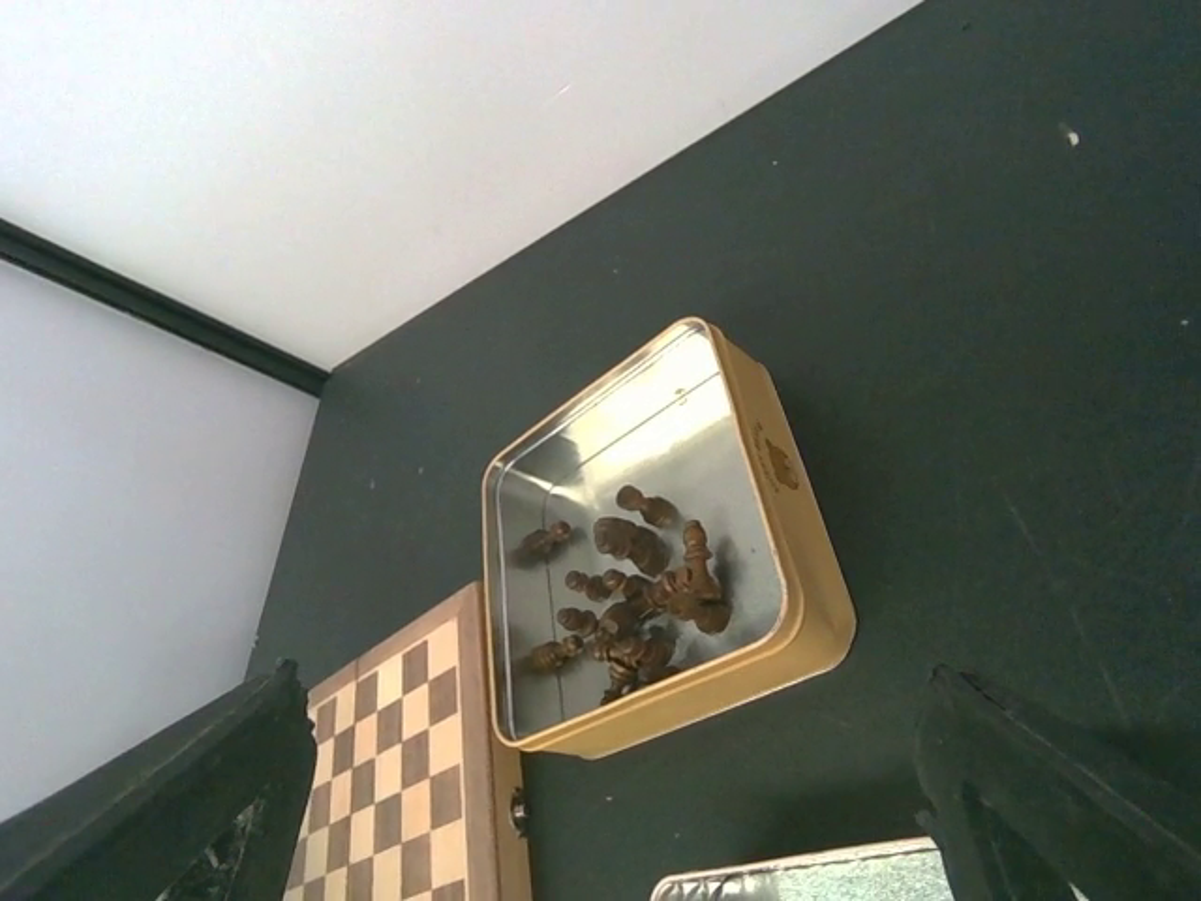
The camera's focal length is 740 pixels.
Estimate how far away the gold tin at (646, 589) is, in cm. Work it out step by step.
True span ≈ 19.4 cm
Endpoints: (574, 399), (696, 720)
Span in the image = √((696 − 574)² + (720 − 399)²) = 343 px
Depth = focal length × true span / span in the image = 740 × 19.4 / 343 = 41.9 cm
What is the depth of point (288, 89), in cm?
56.7
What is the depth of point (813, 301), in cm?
40.8
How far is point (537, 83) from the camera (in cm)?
54.3
